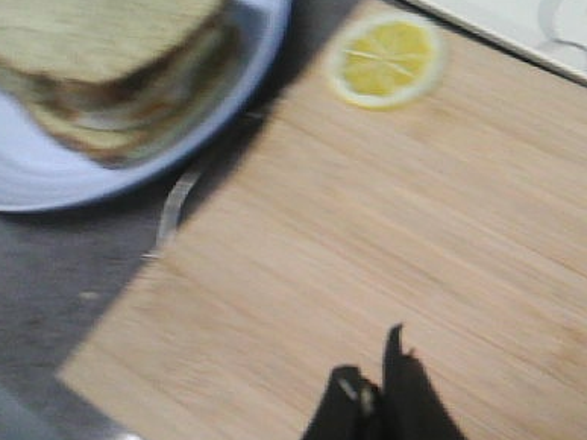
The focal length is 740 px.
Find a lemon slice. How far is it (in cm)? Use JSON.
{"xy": [386, 59], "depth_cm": 37.7}
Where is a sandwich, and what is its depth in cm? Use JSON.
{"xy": [99, 22], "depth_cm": 36.1}
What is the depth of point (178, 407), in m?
0.321
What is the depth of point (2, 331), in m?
0.366
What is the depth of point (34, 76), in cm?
34.5
